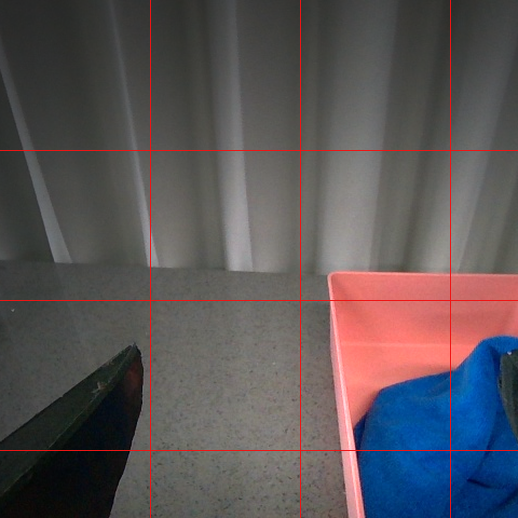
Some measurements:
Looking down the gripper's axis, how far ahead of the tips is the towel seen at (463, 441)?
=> about 6.1 inches
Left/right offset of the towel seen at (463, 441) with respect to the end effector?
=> 5.6 inches to the right
